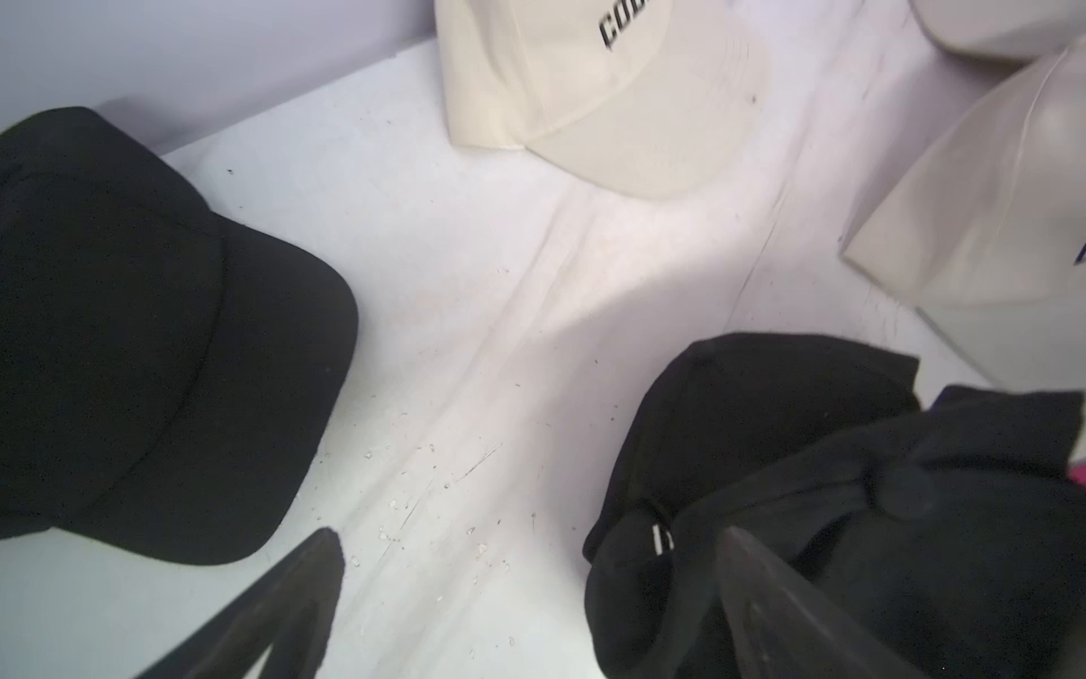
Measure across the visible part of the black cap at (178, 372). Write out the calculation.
Real size ≈ 20.7 cm
Opposite edges: (178, 175), (178, 561)
Apparent size = 561 - 175 = 386 px
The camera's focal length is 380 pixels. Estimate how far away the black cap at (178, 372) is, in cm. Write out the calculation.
Depth = focal length * real size / apparent size = 380 * 20.7 / 386 = 20.4 cm
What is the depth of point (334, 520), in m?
0.215
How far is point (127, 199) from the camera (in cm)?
19.7
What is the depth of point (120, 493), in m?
0.202
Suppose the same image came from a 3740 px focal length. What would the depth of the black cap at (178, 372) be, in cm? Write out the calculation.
Depth = focal length * real size / apparent size = 3740 * 20.7 / 386 = 200.6 cm
